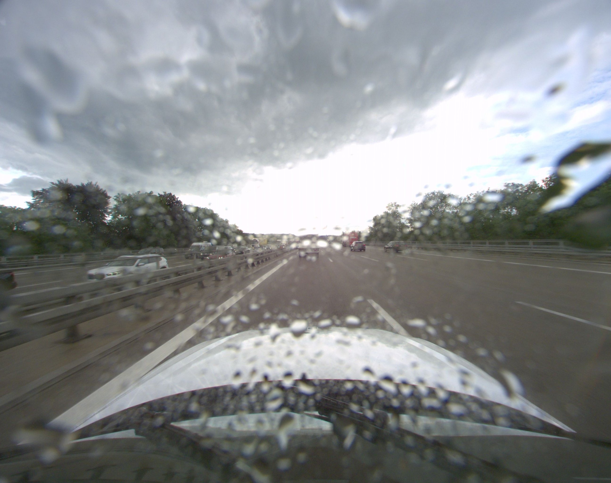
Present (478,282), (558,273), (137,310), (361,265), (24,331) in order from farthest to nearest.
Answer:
(361,265)
(558,273)
(478,282)
(137,310)
(24,331)

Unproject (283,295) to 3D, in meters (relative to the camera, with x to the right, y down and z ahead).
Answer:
(-0.75, 1.57, 6.58)

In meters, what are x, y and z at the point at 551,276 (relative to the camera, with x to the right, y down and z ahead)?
(9.49, 1.42, 8.98)

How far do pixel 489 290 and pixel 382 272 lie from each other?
462cm

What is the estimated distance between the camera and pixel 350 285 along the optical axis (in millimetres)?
8068

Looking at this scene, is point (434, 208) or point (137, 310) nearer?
point (137, 310)

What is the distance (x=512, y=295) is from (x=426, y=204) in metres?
80.6

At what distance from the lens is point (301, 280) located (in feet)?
30.2

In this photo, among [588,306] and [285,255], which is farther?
[285,255]

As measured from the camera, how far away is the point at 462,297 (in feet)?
19.4

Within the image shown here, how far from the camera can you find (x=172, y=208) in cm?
6345

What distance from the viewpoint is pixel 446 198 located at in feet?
254

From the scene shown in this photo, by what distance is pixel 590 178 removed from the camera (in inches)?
930

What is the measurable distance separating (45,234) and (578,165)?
69.2 m

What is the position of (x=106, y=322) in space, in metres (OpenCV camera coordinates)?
(-3.74, 1.50, 4.21)

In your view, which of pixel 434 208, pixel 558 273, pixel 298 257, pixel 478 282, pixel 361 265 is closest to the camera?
pixel 478 282

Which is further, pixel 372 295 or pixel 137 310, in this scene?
pixel 372 295

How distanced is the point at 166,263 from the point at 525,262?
888 inches

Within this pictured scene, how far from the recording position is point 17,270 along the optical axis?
3.98 meters

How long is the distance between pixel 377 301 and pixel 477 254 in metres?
22.8

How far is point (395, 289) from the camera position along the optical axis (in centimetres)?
711

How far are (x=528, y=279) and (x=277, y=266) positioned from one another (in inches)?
470

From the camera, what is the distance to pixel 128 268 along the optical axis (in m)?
11.8
